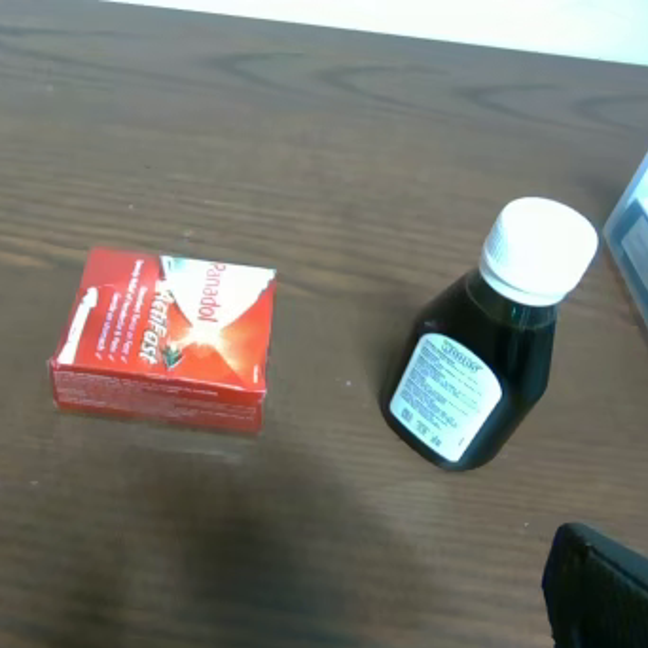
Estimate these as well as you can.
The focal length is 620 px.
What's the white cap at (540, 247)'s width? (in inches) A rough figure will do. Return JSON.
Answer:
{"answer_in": 1}
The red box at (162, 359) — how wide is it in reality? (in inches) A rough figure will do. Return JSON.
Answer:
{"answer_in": 3}
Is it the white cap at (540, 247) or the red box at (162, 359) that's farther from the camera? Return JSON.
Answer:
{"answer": "red box"}
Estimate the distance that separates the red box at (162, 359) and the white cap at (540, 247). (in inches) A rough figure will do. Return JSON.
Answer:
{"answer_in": 5}
